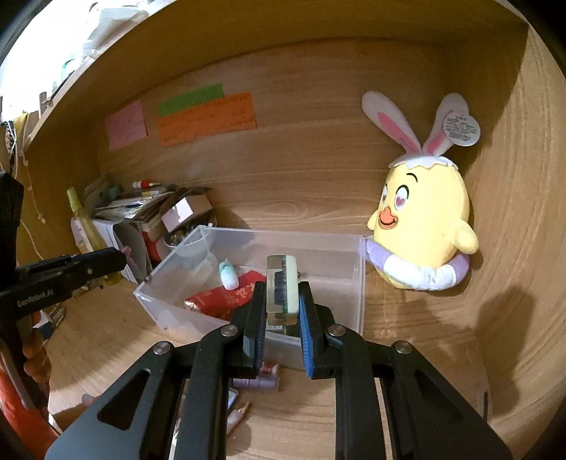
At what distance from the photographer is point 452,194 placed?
179 mm

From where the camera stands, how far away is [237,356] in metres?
0.066

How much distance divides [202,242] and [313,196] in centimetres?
20.4

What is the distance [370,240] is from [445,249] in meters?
0.100

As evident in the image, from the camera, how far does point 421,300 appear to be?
9.67 inches

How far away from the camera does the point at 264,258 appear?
1.111 ft

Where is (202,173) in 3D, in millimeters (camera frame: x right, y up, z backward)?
(-145, 117, -390)

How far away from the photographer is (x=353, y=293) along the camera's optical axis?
0.284 m

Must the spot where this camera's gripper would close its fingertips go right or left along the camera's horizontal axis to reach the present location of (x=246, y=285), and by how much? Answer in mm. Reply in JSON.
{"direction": "left", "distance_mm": 49}

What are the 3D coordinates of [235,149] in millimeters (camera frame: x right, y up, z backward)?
(-75, 147, -354)

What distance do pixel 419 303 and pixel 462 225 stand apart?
5.20 inches

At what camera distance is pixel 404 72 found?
8.62 inches

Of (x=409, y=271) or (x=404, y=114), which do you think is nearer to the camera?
(x=409, y=271)

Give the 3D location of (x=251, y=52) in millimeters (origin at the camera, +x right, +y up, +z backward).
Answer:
(-43, 286, -254)

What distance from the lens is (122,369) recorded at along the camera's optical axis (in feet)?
0.652

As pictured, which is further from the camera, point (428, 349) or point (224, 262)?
point (224, 262)

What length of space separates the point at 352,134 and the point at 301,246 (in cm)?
19.0

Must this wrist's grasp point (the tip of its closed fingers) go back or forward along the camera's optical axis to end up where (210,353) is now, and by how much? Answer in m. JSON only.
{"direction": "back", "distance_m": 0.068}

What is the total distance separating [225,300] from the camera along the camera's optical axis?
0.279 m

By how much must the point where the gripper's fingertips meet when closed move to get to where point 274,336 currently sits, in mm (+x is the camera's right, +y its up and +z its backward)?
(-5, -48, -37)

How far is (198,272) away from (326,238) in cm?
21.1

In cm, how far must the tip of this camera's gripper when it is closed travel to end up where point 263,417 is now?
14.7

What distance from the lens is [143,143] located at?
0.374 m

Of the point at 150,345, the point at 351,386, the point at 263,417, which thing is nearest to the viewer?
the point at 351,386

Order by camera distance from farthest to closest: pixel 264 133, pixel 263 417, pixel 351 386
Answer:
pixel 264 133 → pixel 263 417 → pixel 351 386

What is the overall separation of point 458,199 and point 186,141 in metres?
0.433

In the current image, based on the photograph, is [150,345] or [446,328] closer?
[446,328]
